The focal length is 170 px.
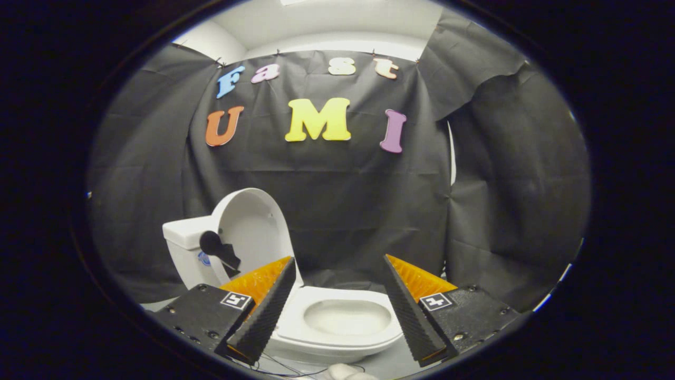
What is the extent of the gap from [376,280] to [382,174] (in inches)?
33.24

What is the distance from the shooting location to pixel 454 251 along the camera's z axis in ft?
2.694

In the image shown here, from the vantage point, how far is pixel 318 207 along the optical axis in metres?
1.021

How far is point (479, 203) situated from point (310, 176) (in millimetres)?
954

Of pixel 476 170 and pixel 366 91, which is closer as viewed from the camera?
pixel 476 170

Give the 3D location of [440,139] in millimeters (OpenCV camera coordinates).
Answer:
(593, -364, 854)

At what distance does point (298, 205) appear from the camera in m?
1.015

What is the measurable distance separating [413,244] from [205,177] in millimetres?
1472

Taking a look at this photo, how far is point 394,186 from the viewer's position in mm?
1008

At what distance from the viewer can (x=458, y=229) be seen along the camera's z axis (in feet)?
2.667

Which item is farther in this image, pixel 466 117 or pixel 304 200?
pixel 304 200

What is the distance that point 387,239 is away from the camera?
103.9 cm

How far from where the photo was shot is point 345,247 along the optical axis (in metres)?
1.060

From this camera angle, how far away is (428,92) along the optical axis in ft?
2.714

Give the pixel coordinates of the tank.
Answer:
(182, 248)

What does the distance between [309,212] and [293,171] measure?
12.00 inches

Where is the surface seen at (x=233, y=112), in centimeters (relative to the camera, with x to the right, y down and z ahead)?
(-72.7, -60.8, 83.2)

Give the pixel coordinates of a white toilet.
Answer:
(337,322)
